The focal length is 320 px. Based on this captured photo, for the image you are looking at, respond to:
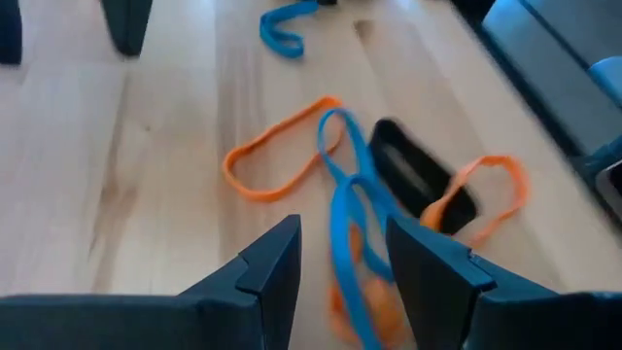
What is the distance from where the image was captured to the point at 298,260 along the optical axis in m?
0.099

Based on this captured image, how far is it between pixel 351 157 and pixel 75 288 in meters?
0.122

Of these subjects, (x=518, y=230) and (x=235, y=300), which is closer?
(x=235, y=300)

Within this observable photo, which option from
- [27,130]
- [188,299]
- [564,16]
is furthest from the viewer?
[564,16]

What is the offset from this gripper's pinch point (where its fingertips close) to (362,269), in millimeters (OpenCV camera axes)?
(8, 16, 10)

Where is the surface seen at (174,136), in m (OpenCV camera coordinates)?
(-0.066, -0.020, 0.150)

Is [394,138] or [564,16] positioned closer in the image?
[394,138]

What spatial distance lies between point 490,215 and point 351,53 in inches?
4.98

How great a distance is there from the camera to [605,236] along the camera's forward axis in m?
0.147

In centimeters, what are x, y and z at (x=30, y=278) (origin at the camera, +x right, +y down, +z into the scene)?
(-9.9, 3.5, 10.9)

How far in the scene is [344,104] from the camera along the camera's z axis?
0.176 meters

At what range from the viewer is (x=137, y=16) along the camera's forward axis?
99mm

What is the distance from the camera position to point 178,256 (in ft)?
0.392

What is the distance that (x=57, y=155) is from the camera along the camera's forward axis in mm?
137

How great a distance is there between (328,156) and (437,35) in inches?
5.80

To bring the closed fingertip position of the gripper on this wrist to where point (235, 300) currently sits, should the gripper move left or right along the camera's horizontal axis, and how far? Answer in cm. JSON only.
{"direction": "left", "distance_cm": 2.2}

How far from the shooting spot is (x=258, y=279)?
0.206 feet

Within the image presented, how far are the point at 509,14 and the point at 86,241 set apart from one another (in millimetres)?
2507

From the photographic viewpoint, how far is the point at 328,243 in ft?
0.425

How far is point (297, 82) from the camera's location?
181 mm

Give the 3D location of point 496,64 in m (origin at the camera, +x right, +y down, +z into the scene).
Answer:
(0.126, -0.078, 0.215)

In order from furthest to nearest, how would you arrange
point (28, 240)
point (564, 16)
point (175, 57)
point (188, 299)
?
point (564, 16) > point (175, 57) > point (28, 240) > point (188, 299)

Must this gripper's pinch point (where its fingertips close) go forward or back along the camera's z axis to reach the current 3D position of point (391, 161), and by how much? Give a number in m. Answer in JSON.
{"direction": "forward", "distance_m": 0.030}

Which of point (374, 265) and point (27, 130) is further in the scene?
point (27, 130)

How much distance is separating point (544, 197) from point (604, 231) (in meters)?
0.029

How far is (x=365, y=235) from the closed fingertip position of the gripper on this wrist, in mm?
23

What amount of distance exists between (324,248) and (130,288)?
7.2cm
